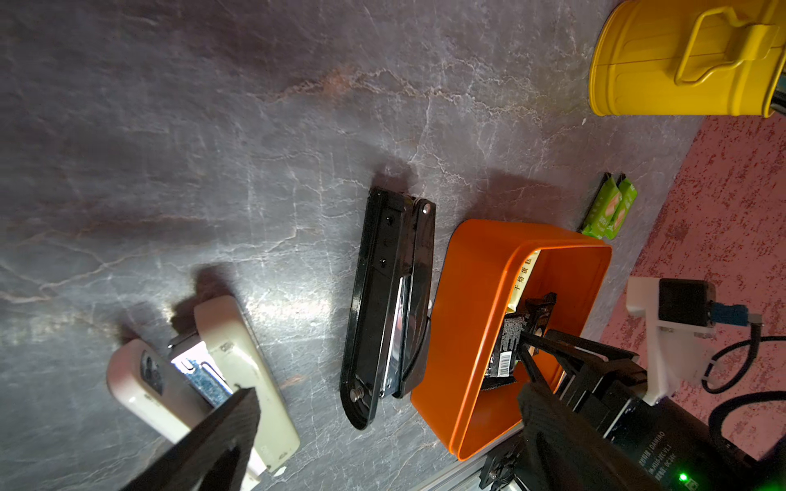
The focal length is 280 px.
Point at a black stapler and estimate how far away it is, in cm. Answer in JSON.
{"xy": [391, 298], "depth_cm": 17.0}
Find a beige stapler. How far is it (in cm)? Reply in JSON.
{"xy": [204, 382], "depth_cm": 12.6}
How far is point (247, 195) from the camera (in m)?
0.131
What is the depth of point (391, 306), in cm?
17.2
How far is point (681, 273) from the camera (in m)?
0.582
